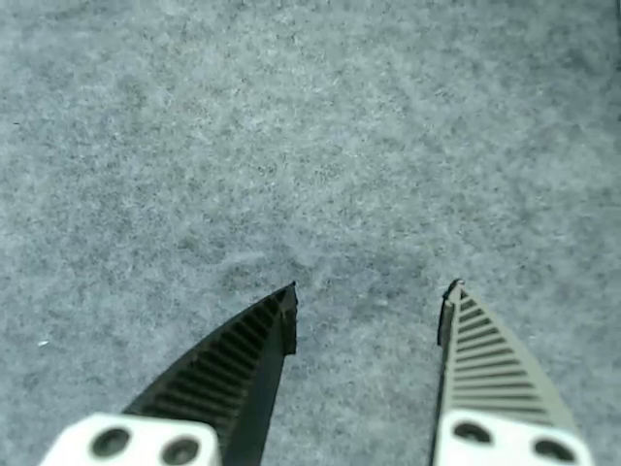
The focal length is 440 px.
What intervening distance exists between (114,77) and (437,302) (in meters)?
0.134

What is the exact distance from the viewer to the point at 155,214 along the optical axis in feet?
0.488

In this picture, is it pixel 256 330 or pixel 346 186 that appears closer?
pixel 256 330

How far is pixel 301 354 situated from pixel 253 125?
0.250 ft

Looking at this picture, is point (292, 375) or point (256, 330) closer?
point (256, 330)

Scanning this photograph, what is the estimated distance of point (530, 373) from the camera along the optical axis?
84 millimetres

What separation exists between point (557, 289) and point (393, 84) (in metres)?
0.080

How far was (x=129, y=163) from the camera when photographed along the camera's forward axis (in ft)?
0.500

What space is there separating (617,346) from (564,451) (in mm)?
76

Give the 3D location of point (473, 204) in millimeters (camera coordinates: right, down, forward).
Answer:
(51, -8, 135)

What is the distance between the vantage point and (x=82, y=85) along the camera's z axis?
158 mm

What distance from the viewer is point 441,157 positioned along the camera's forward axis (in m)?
0.138

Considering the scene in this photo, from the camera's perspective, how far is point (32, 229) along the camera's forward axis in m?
0.155

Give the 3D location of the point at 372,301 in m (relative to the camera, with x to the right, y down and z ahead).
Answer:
(0.020, 0.022, 0.135)

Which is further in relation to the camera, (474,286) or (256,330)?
(474,286)

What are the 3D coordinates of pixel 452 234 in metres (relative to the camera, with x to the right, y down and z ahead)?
(0.044, 0.001, 0.134)

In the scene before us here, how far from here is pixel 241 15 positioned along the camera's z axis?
0.152 metres

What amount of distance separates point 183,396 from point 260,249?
6.1 cm

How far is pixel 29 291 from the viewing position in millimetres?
153

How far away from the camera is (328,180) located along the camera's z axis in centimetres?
14.2

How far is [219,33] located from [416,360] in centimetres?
12.6
